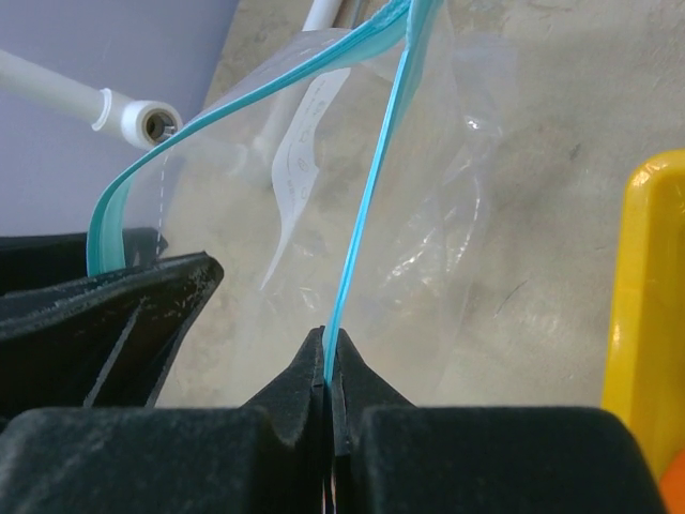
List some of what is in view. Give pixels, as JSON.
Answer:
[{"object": "teal-blue zipper", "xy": [375, 182]}]

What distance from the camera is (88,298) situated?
12.8cm

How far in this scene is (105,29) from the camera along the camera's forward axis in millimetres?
534

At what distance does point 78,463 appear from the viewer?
0.031 m

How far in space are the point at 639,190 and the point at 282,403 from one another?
0.648ft

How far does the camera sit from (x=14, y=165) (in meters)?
0.508

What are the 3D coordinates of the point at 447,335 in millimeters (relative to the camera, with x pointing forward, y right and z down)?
(321, 72, 54)

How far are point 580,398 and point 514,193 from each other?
0.438 ft

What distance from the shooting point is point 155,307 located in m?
0.149

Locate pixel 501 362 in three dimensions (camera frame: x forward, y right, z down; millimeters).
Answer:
(295, 100, 67)

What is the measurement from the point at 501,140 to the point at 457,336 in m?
0.139

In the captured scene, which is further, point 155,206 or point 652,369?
point 155,206

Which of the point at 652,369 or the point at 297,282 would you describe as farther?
the point at 297,282

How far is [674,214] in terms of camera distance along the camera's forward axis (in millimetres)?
217

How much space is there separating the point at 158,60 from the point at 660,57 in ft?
1.761

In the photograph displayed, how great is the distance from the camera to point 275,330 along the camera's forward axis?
433 mm

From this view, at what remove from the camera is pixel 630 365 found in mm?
197

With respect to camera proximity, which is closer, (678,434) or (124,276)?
(124,276)
